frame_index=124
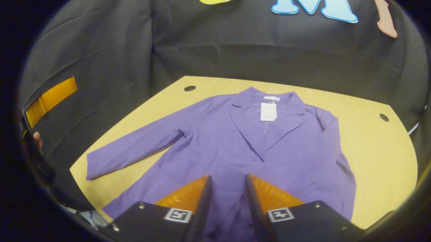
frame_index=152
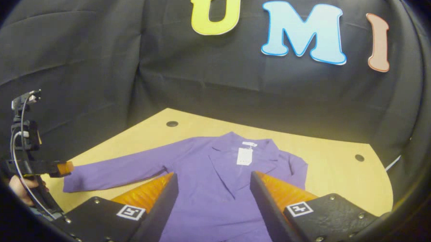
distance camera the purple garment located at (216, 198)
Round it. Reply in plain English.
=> 32 centimetres or so.
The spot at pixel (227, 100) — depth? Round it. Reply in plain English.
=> Depth: 73 centimetres.
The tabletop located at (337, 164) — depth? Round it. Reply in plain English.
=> Maybe 41 centimetres.
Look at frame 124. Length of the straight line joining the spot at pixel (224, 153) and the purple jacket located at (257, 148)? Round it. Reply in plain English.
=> Approximately 7 centimetres.
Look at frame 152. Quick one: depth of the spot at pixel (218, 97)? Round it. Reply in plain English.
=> The depth is 74 centimetres.
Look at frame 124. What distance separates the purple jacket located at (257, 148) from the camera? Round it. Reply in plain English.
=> Approximately 29 centimetres.
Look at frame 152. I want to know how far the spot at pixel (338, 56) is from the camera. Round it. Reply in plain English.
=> I'd estimate 40 centimetres.
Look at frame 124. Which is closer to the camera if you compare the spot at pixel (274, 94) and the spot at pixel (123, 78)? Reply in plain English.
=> the spot at pixel (274, 94)
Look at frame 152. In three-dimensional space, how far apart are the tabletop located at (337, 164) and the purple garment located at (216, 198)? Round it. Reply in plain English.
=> About 44 centimetres apart.
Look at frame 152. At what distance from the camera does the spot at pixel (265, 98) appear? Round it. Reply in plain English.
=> That's 64 centimetres.
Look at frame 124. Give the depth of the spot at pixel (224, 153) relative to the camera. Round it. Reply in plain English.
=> Somewhere near 29 centimetres.
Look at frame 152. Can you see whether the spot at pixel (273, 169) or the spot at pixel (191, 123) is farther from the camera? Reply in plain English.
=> My answer is the spot at pixel (191, 123).
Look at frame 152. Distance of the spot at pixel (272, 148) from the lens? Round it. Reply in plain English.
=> Its depth is about 51 centimetres.
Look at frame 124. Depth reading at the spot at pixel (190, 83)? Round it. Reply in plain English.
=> Close to 65 centimetres.
